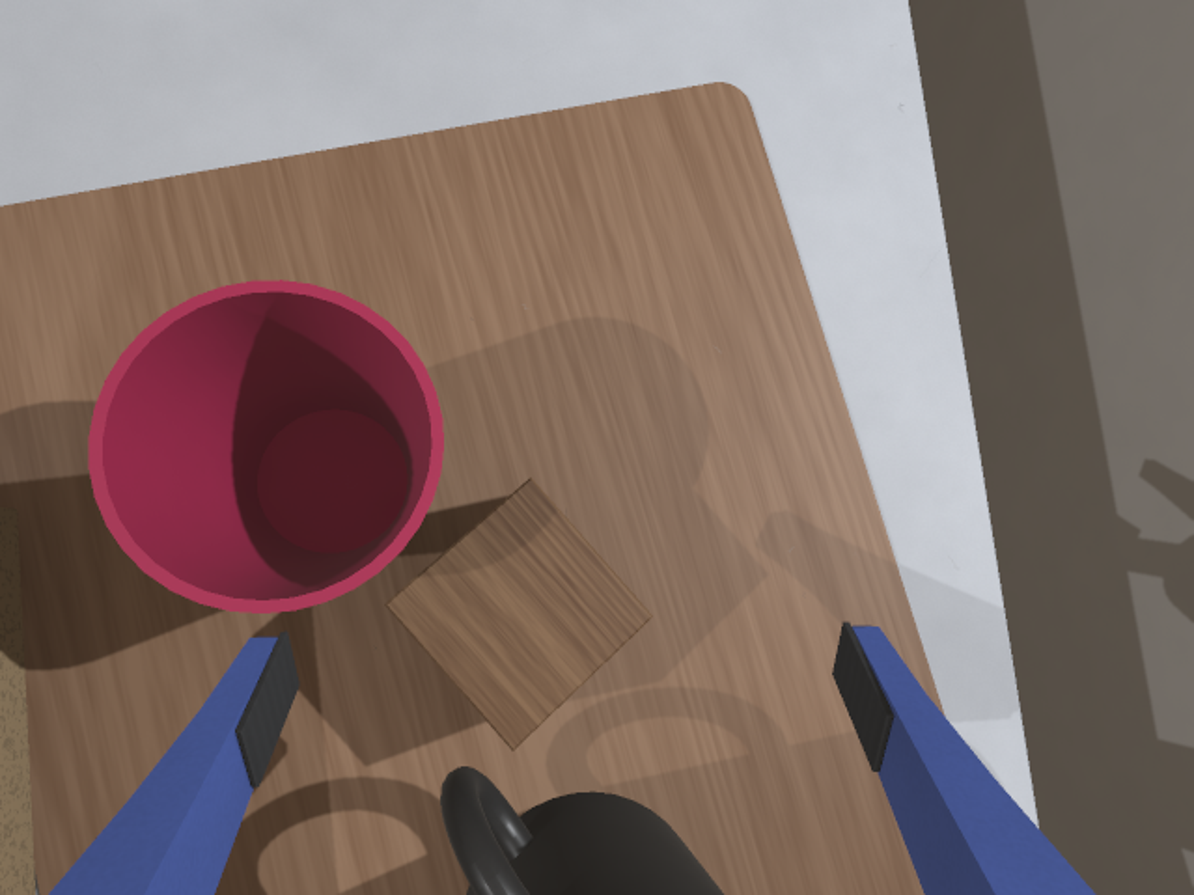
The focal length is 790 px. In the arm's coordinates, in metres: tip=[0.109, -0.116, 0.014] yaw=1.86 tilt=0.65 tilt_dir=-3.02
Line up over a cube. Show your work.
Cube: pixel (519, 612)
Where the gripper would land if it went straight down: (529, 619)
Offset right in the image ≈ -0.003 m
Offset up in the image ≈ 0.002 m
Image right, in the arm's axes = (cos(yaw), sin(yaw)) = (cos(1.86), sin(1.86)) = (-0.285, 0.958)
Image up, in the arm's axes = (-sin(yaw), cos(yaw)) = (-0.958, -0.285)
Move = offset right × image right + offset up × image up = -0.003 × (-0.285, 0.958) + 0.002 × (-0.958, -0.285) = (-0.001, -0.003) m
New position = tip + move = (0.109, -0.116) + (-0.001, -0.003) = (0.108, -0.119) m
Length of the move = √((-0.001)² + (-0.003)²) = 0.003 m
Lined up before moving (within 0.02 m)? 0.003 < 0.02, so yes
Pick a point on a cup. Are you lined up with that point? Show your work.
Cup: pixel (265, 446)
Where the gripper would land if it went straight down: (529, 619)
Offset right in the image ≈ -0.086 m
Offset up in the image ≈ 0.057 m
Image right, in the arm's axes = (cos(yaw), sin(yaw)) = (cos(1.86), sin(1.86)) = (-0.285, 0.958)
Image up, in the arm's axes = (-sin(yaw), cos(yaw)) = (-0.958, -0.285)
Move = offset right × image right + offset up × image up = -0.086 × (-0.285, 0.958) + 0.057 × (-0.958, -0.285) = (-0.030, -0.099) m
New position = tip + move = (0.109, -0.116) + (-0.030, -0.099) = (0.079, -0.215) m
Length of the move = √((-0.030)² + (-0.099)²) = 0.103 m
Lined up (within 0.02 m)? 0.103 ≥ 0.02, so no
